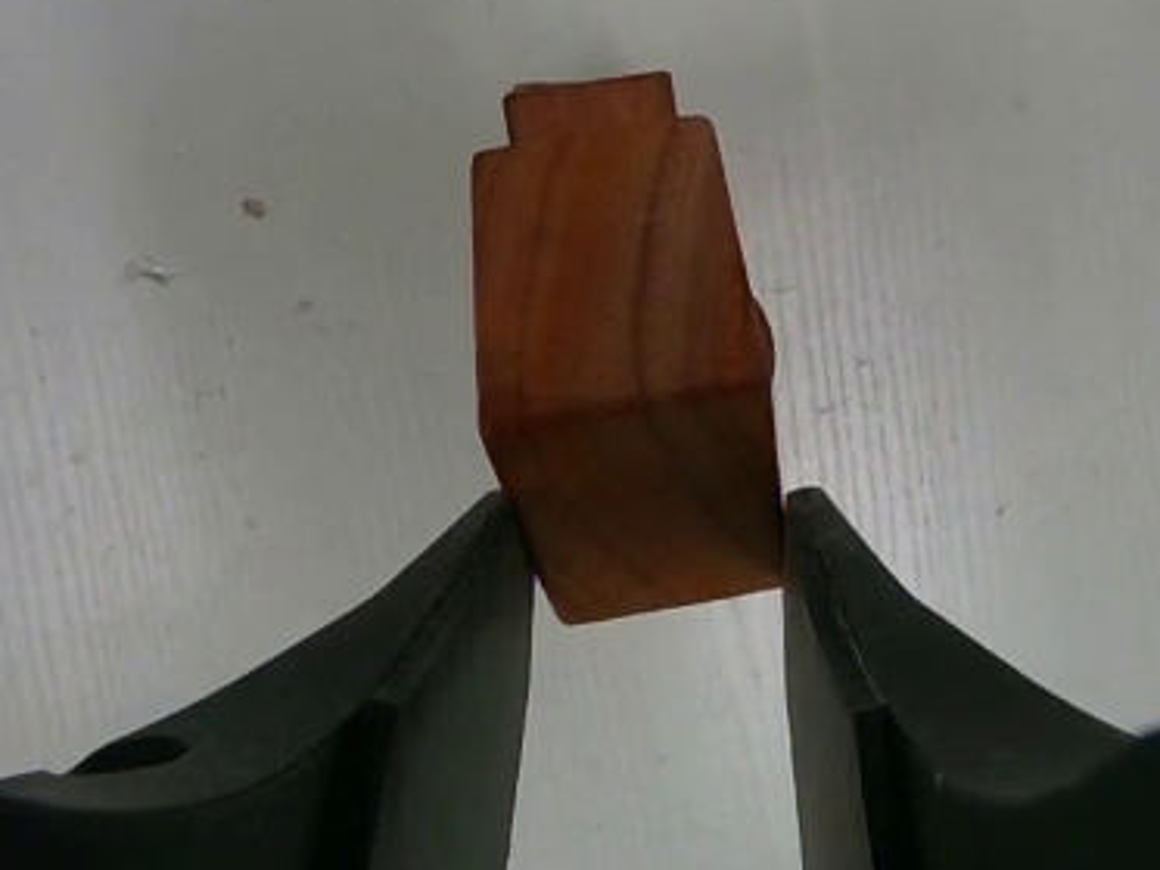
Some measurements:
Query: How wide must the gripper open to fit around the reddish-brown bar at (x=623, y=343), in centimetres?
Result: 3.0 centimetres
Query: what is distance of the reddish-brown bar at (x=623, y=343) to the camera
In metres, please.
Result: 0.129 metres
